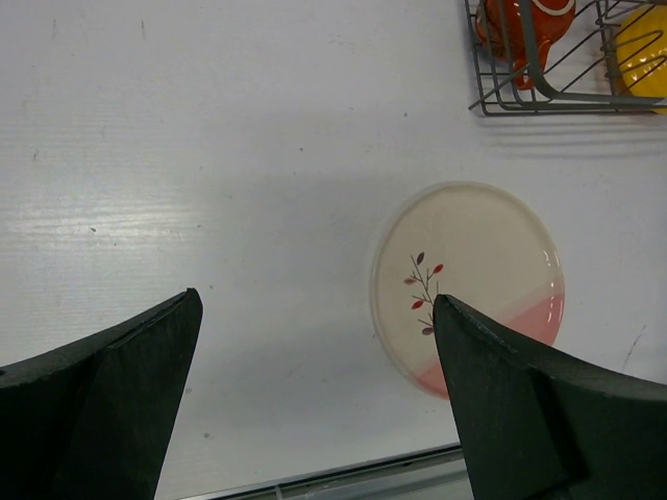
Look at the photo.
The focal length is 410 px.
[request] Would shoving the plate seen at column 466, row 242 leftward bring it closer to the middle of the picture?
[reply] yes
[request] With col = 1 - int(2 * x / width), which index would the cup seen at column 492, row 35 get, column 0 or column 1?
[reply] column 0
